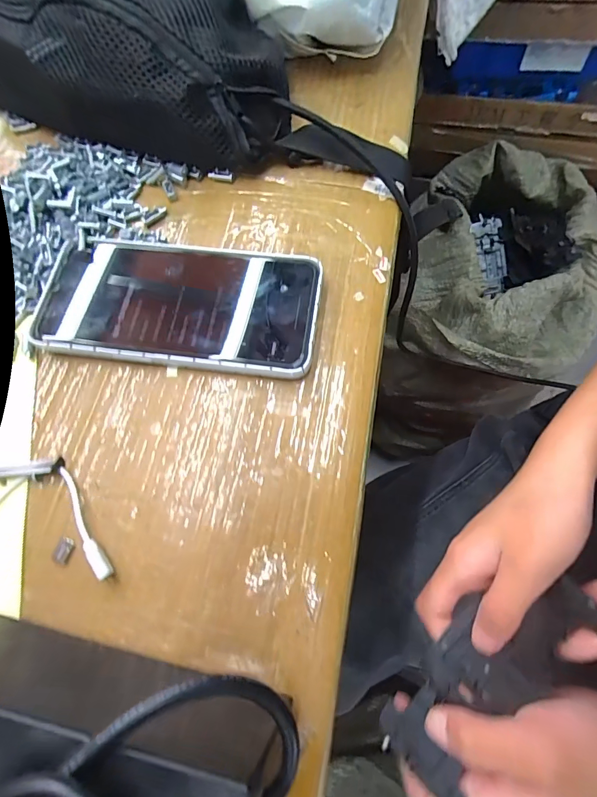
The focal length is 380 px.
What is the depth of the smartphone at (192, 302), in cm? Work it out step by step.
Opposite edges: (43, 291), (316, 321)
Physical size across the view ≈ 16.3 cm
Apparent size = √((316 − 43)² + (321 − 291)²) = 275 px
Depth = focal length × physical size ÷ apparent size = 380 × 16.3 ÷ 275 = 22.5 cm
